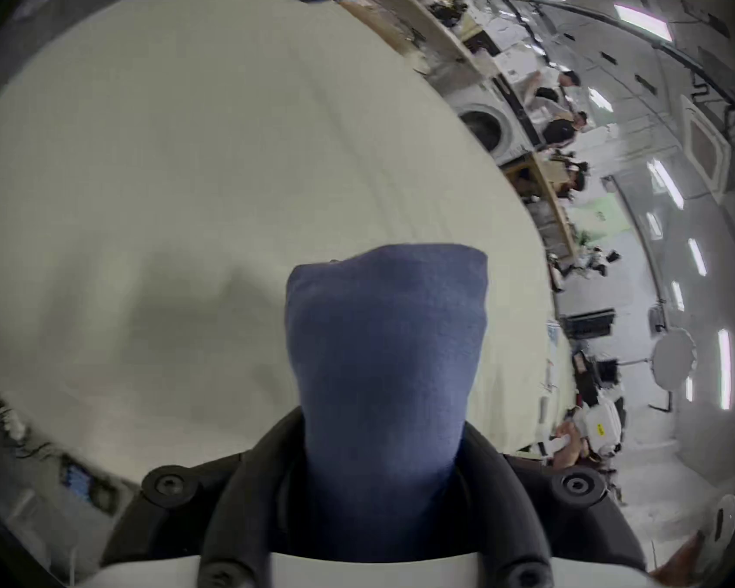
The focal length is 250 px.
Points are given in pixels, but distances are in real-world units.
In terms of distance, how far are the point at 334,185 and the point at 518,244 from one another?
0.83 metres

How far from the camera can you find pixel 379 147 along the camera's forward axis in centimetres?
35.9

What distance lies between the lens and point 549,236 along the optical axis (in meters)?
4.15

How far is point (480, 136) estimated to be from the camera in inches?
48.77

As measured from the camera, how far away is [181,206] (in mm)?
164

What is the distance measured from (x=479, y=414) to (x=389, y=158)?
0.51m

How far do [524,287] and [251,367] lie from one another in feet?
2.92

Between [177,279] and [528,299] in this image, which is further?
[528,299]

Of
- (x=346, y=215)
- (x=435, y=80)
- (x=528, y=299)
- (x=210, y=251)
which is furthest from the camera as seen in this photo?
(x=435, y=80)

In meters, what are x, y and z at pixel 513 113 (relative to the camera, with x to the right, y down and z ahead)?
(0.830, -1.012, 0.986)

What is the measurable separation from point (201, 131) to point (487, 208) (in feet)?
2.39

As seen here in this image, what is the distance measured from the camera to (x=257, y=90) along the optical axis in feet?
0.72

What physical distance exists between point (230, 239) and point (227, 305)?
58 millimetres

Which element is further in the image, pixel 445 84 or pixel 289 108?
pixel 445 84

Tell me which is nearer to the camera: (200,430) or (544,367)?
(200,430)

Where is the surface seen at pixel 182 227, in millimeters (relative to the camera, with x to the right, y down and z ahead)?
(-154, -53, 164)

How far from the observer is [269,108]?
0.23 m

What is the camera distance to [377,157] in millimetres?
351

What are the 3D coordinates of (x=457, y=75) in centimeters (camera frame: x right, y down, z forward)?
(57.2, -138.1, 108.6)

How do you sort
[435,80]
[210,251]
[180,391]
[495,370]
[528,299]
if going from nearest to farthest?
1. [180,391]
2. [210,251]
3. [495,370]
4. [528,299]
5. [435,80]

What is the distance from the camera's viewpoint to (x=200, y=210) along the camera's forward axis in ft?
0.58

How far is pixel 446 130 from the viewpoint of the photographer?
619 millimetres

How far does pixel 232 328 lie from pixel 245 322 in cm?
1.3
